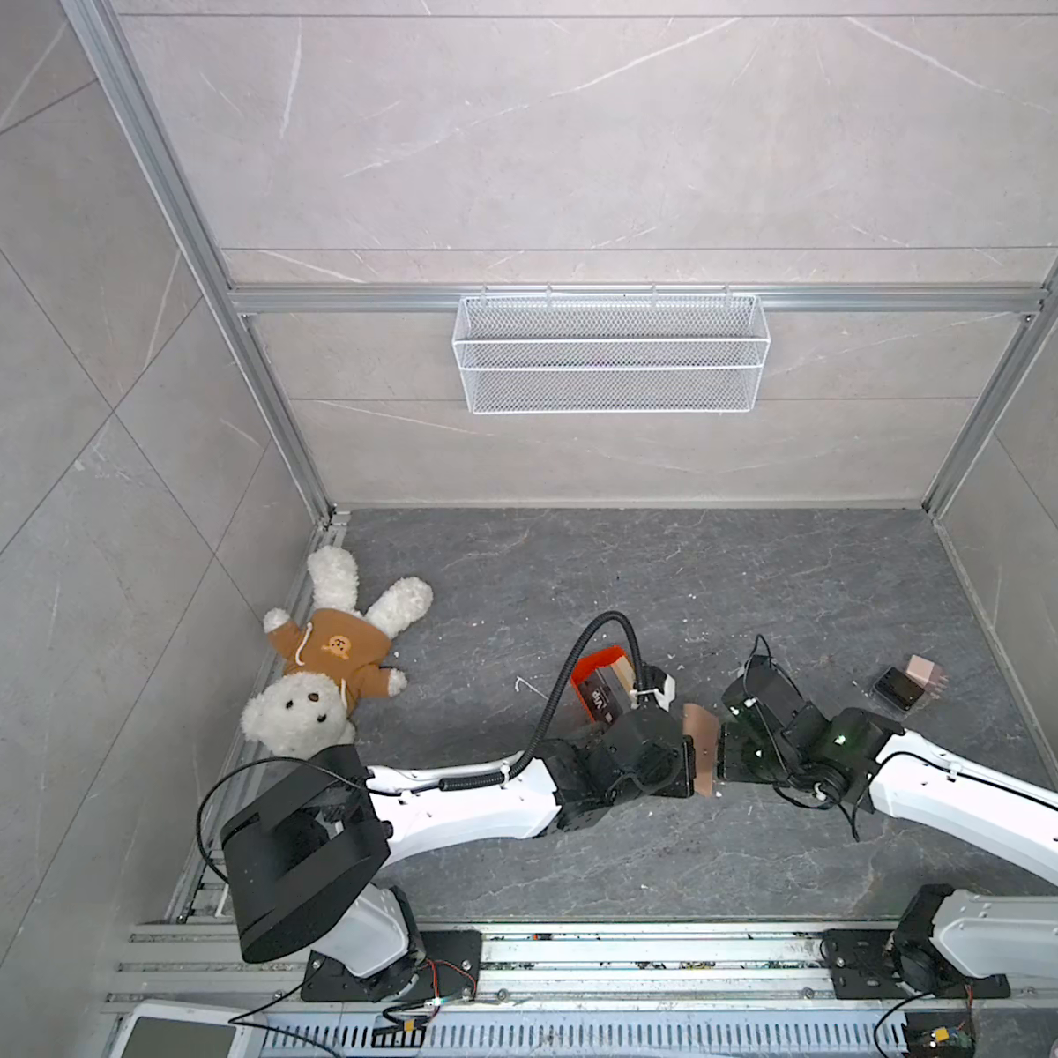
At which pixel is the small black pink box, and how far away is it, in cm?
(904, 689), 96.0 cm
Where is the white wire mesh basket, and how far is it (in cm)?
(689, 373), 100.4 cm
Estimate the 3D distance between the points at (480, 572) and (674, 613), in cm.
34.9
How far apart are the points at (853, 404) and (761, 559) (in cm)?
30.6
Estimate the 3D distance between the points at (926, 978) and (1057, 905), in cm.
18.2
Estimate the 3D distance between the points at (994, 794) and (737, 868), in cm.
41.2
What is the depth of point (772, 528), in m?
1.200
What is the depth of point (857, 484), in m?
1.243
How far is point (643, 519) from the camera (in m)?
1.218
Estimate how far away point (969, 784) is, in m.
0.509
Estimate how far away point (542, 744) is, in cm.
61.8
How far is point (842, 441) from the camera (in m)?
1.159
